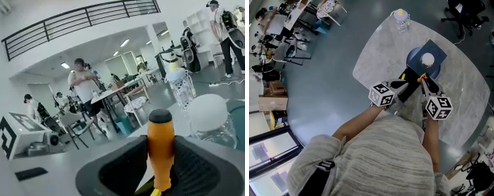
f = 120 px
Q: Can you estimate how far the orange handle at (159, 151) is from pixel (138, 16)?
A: 524 cm.
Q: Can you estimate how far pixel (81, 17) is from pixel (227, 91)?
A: 498 cm.
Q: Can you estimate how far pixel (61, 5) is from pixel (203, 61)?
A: 560 cm.
